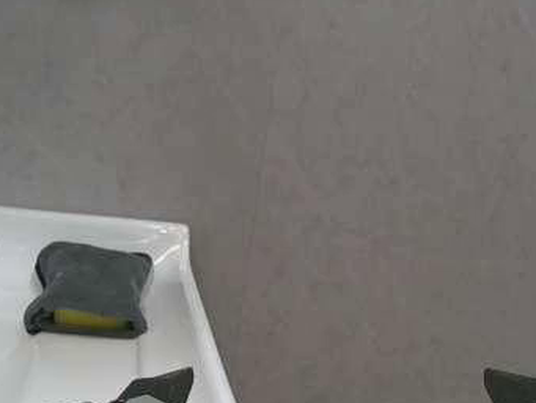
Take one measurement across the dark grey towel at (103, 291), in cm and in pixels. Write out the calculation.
True size ~ 8.7 cm
Opposite edges: (44, 287), (141, 295)
Size in the image = sqrt((141 - 44)**2 + (295 - 287)**2) = 97 px
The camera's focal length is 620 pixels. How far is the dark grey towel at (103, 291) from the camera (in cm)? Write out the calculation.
Depth = focal length * true size / size in the image = 620 * 8.7 / 97 = 55.6 cm
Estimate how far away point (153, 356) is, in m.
0.51
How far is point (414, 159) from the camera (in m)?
0.80
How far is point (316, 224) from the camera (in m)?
0.79
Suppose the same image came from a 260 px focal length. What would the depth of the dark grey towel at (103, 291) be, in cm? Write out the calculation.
Depth = focal length * true size / size in the image = 260 * 8.7 / 97 = 23.3 cm
